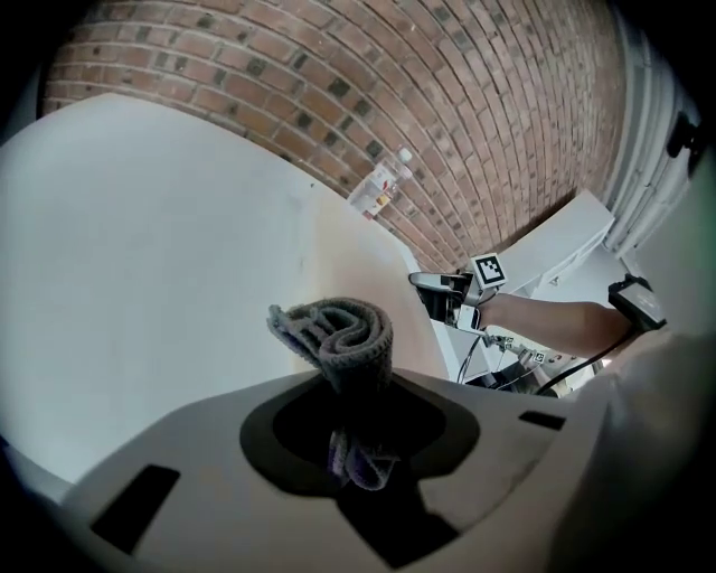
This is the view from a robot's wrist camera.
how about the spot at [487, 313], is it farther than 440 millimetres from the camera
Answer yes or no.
No.

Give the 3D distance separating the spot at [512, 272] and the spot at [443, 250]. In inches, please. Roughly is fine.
18 inches.

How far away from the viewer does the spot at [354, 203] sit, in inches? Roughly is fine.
18 inches.

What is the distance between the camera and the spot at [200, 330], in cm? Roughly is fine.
12 centimetres.

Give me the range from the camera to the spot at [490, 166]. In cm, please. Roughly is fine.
47 centimetres.

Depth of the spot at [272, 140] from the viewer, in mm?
335 millimetres.

